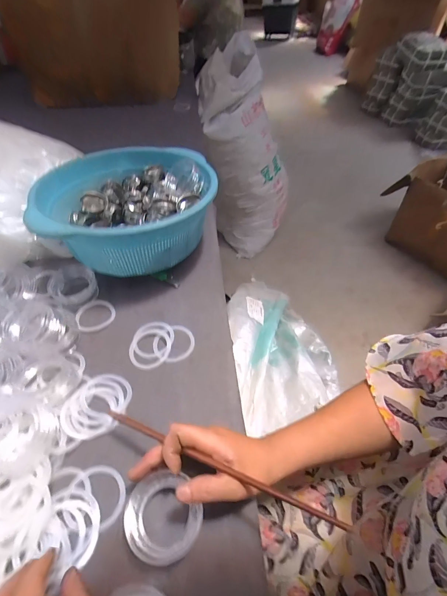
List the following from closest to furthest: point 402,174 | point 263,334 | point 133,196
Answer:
point 133,196 → point 263,334 → point 402,174

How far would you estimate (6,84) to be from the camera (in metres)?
1.06

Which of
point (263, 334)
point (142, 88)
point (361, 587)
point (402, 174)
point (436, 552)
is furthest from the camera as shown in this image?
point (402, 174)

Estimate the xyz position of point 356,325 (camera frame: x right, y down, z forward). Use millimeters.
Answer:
(604, 123, 1343)

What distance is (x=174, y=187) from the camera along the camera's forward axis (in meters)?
0.53

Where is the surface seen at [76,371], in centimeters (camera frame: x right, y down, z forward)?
(-19.4, 9.6, 38.9)

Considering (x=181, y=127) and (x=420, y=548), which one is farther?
(x=181, y=127)

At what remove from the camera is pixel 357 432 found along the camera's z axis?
0.999 feet

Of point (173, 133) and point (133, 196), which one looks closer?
point (133, 196)

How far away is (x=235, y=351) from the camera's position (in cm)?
75.9

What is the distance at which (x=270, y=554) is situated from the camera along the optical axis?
1.234 ft

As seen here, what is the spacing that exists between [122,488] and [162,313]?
22.4 cm

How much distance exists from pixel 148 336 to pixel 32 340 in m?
0.14

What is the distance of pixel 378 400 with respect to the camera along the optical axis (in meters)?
0.31

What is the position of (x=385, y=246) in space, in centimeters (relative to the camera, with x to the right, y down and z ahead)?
(95.6, -30.1, 174.4)

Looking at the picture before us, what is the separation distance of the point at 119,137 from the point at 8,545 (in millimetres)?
1198

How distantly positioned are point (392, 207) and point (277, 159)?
3.055 ft

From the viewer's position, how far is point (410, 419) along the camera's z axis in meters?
0.30

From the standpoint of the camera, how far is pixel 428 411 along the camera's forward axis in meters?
0.30

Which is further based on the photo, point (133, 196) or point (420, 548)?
point (133, 196)

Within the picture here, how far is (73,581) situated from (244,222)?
1420 mm

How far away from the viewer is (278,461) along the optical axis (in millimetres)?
288

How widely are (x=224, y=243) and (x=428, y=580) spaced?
4.652 ft
